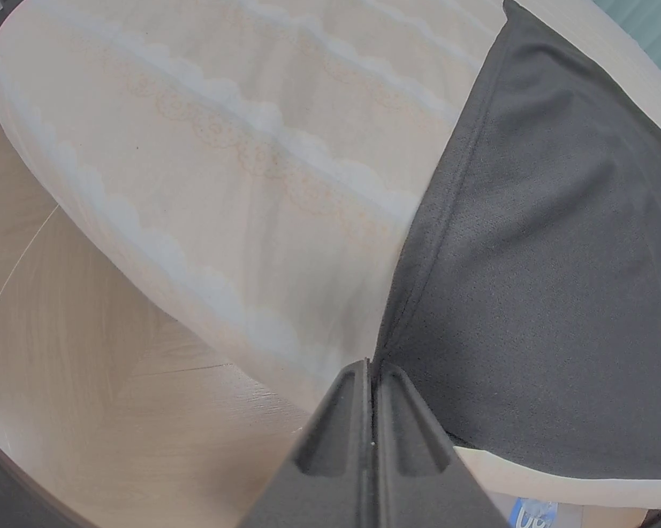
Question: What is the distance between the camera and pixel 410,360? Tell me briefly.
Answer: Looks like 4.4 in.

Question: What's the range from the camera to pixel 382,323? Tell me briefly.
Answer: About 4.4 in from the camera.

Question: is pixel 311,125 further away than 8 in from cam
Answer: no

Question: Between pixel 575,295 and pixel 352,140, how far is it? Tell me briefly.
Answer: Straight line: 5.8 in.

Question: How far is pixel 575,295 from where the picture was taken? Answer in a sentence.
Answer: It's roughly 4.7 in from the lens.

